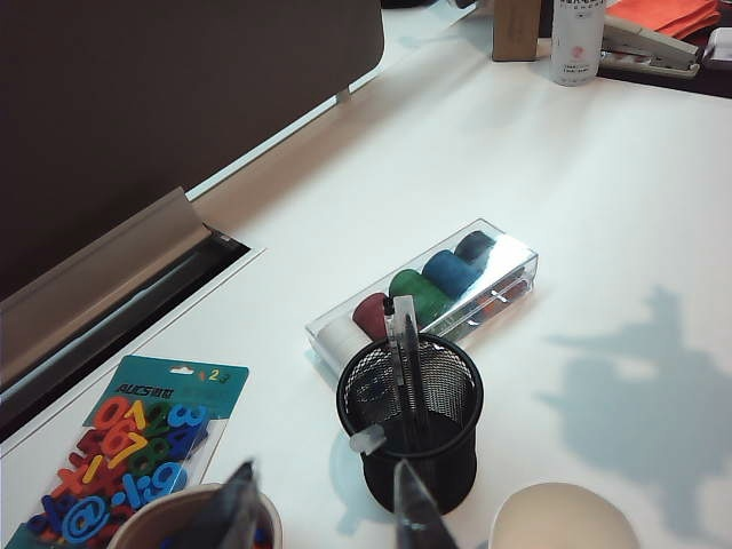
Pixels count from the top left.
Operator: Identify whichever of point 293,166 and point 193,340 lies farther from the camera.
Robot: point 293,166
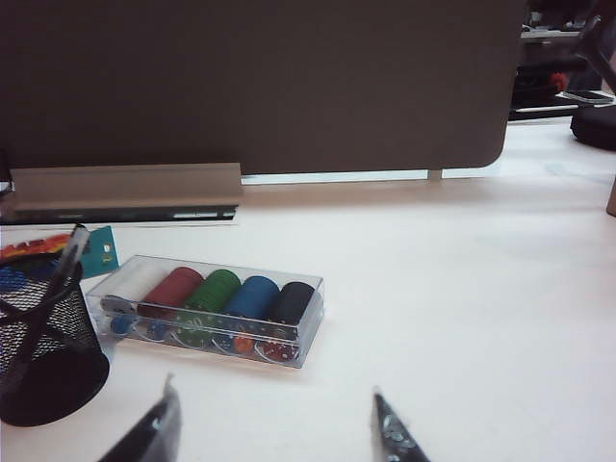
Operator: Identify whichever of point 571,109 and point 380,257 lies farther from the camera.
Robot: point 571,109
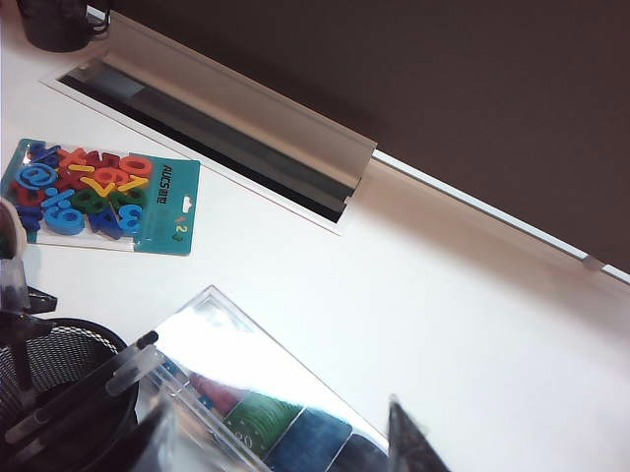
Operator: Identify whichever of point 145,58 and point 601,69 lies farther from the camera.
Robot: point 145,58
